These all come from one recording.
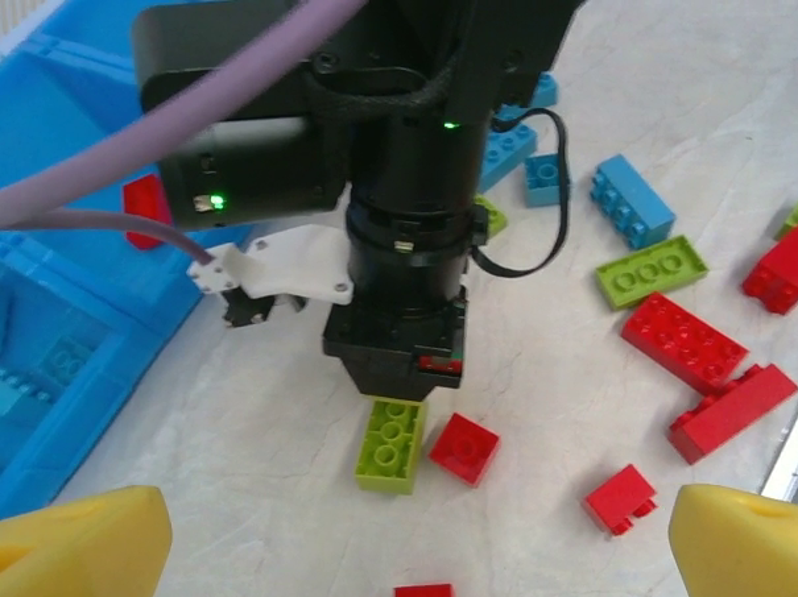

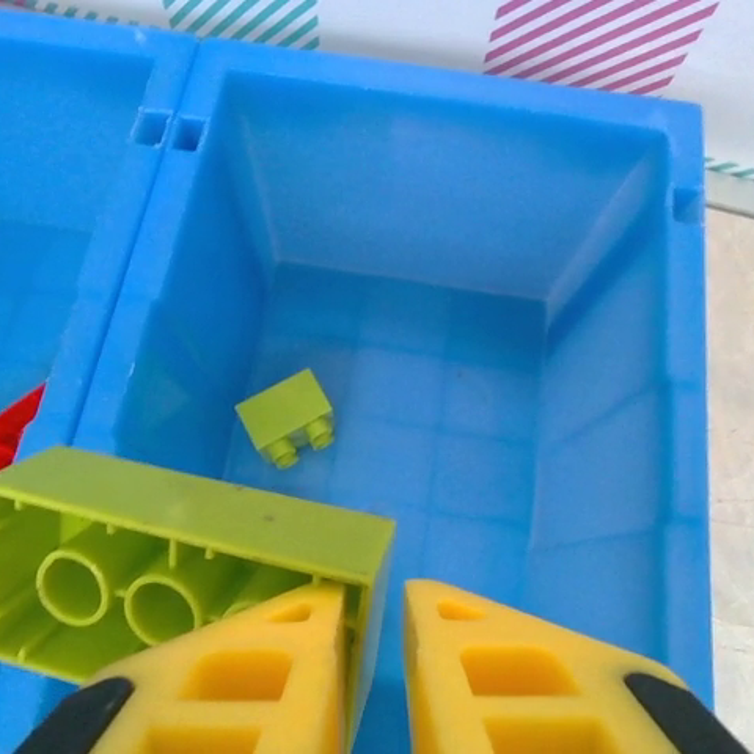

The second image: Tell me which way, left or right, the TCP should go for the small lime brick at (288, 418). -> Left.
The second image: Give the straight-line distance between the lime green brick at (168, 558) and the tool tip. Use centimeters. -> 3.3 cm.
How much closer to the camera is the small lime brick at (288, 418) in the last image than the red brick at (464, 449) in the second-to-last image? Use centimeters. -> 7.4 cm.
